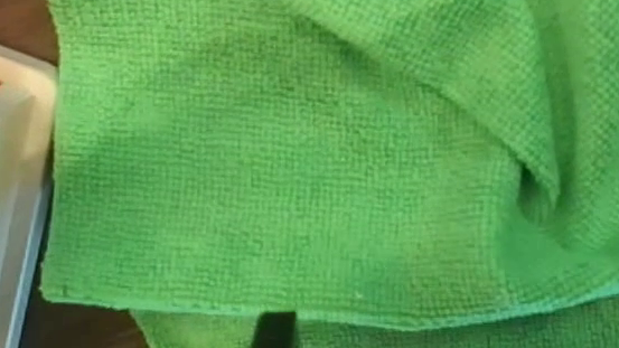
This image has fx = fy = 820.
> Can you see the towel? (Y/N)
Y
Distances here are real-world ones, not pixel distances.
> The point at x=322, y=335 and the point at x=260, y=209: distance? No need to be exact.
5 cm
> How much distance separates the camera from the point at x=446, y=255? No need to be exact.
25 cm
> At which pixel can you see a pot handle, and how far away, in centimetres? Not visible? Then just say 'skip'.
skip
